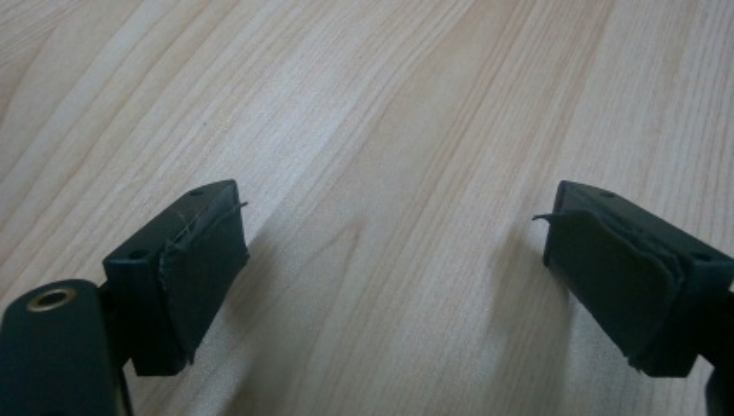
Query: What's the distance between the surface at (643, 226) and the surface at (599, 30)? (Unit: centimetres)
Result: Approximately 10.3cm.
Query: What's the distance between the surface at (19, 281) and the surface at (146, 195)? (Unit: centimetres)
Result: Approximately 3.7cm.
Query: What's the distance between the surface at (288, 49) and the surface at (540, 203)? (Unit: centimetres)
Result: Approximately 9.8cm.
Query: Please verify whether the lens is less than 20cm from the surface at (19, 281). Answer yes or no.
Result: Yes.
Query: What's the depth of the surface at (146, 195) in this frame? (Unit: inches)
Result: The camera is 4.3in from the surface at (146, 195).
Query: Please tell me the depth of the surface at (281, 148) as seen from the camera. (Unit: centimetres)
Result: 11.4cm, roughly.
